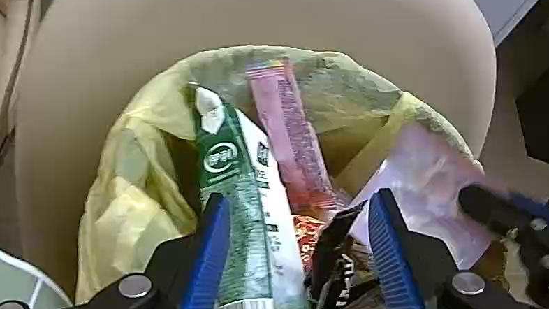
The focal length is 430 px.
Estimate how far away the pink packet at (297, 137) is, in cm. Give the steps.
Real span ≈ 2.9 cm
Edges: (271, 147), (314, 132)
Span in pixels = √((314 − 271)² + (147 − 132)²) = 46 px
Distance from the camera = focal length × real span ÷ span in pixels = 430 × 2.9 ÷ 46 = 27.1 cm
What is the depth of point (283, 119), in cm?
26.6
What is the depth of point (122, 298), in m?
0.07
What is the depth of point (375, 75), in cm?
28.7
